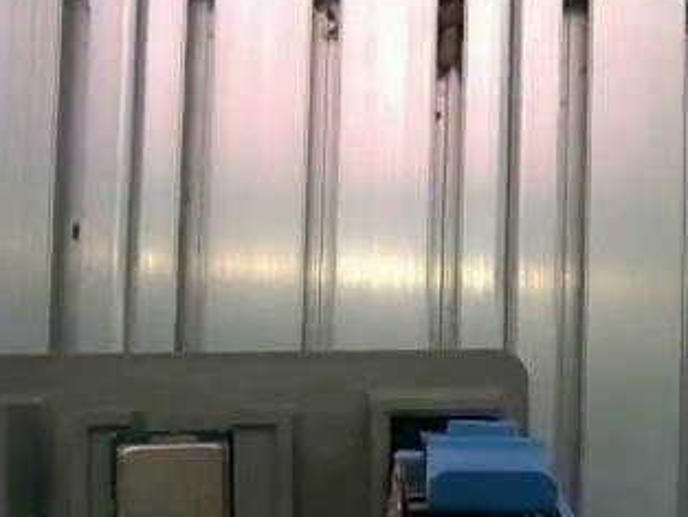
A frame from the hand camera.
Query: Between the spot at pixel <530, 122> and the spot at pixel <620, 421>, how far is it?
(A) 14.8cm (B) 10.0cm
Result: (B)
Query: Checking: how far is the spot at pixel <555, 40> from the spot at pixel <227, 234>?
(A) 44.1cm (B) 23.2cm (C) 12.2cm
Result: (C)
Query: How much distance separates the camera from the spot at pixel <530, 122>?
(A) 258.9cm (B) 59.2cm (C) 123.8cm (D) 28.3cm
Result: (D)
